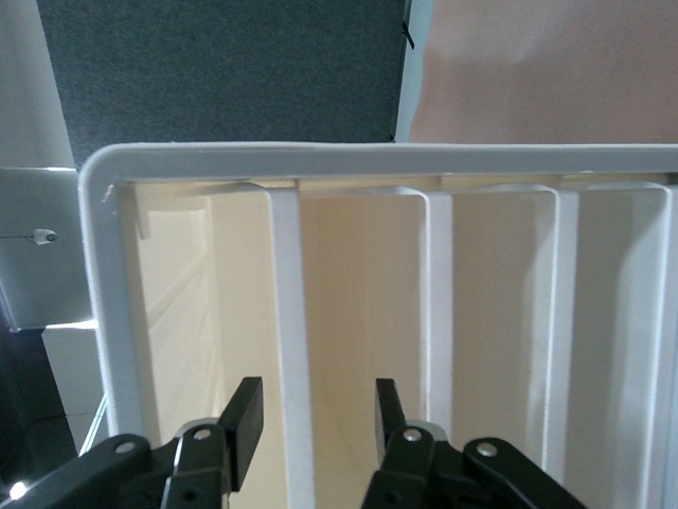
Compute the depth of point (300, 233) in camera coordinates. 16.2 centimetres, roughly.
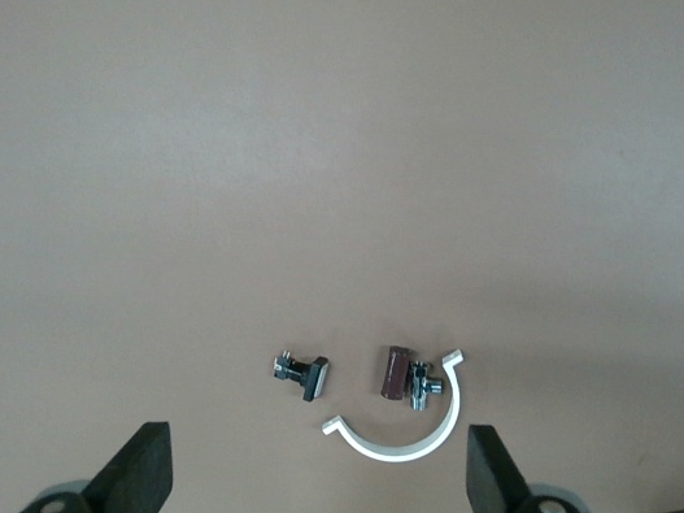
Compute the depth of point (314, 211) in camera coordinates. 62.3 centimetres, roughly.
